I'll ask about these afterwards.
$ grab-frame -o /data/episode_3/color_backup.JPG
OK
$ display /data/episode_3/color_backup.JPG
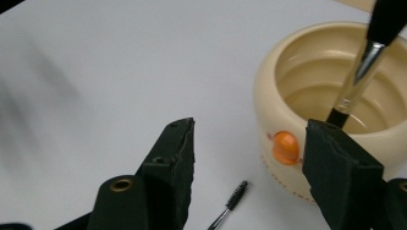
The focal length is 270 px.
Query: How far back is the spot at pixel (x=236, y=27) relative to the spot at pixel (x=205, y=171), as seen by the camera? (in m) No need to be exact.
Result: 0.09
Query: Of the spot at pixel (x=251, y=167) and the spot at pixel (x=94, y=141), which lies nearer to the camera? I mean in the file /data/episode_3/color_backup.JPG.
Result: spot at pixel (x=251, y=167)
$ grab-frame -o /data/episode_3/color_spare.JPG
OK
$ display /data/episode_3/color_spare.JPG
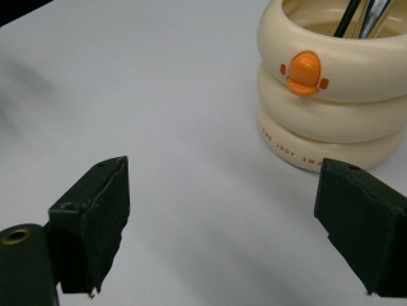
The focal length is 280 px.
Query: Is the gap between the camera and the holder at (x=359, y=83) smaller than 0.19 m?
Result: yes
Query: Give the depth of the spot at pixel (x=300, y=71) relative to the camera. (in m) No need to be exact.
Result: 0.14
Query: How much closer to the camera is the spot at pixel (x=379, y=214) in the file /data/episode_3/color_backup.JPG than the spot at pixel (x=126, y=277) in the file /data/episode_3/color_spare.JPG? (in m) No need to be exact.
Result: 0.11
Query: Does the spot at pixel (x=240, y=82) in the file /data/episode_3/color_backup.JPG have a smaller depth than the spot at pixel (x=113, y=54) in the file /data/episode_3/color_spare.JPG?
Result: yes
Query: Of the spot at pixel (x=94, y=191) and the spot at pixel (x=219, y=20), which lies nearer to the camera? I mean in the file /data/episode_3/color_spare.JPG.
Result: spot at pixel (x=94, y=191)
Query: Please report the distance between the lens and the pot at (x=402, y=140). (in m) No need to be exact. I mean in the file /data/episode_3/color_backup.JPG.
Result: 0.12
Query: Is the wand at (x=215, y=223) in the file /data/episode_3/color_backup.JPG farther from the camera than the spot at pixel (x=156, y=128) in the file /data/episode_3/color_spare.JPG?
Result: no
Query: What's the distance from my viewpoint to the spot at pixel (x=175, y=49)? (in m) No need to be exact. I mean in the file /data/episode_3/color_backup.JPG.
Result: 0.33
